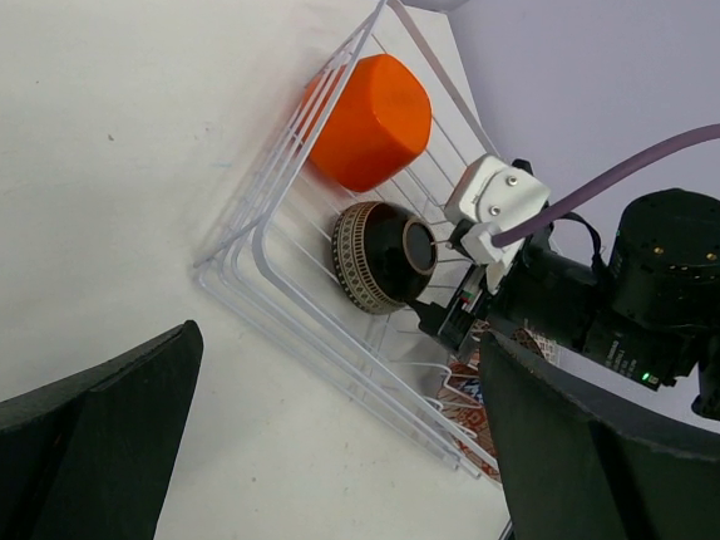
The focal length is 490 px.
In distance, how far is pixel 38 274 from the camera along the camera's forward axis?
29.1 centimetres

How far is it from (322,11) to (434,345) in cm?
39.9

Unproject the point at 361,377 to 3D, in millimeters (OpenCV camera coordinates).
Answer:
(2, 102, 467)

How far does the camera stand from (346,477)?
0.443 metres

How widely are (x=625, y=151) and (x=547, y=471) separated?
0.753m

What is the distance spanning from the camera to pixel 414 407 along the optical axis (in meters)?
0.537

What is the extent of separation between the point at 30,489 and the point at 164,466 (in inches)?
2.07

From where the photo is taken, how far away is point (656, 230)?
0.250 meters

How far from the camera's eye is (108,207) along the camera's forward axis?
12.99 inches

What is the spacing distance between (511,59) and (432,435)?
0.589 m

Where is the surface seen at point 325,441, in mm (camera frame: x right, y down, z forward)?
(-31, 152, 432)

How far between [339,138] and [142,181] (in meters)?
0.171

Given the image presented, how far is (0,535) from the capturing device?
6.7 cm

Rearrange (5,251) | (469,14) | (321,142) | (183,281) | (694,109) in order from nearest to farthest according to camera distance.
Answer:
(5,251), (183,281), (321,142), (694,109), (469,14)

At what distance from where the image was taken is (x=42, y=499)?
2.97 inches

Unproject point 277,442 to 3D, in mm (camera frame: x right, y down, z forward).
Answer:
(-67, 140, 395)

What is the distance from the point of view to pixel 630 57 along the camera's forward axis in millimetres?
685

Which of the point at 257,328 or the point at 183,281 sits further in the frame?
the point at 257,328

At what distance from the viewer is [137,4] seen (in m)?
0.375

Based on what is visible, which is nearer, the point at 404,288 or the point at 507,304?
the point at 507,304

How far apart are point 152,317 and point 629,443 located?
327 millimetres

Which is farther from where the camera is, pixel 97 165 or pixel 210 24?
pixel 210 24

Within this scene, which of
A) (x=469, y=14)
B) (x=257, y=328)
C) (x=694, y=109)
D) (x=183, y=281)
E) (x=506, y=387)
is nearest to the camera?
(x=506, y=387)
